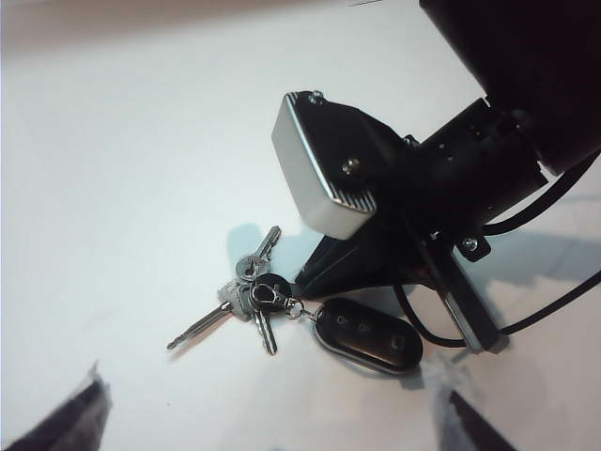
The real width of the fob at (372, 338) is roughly 3.5 centimetres.
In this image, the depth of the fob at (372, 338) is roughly 26.2 centimetres.
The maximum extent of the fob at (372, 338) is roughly 6.8 centimetres.
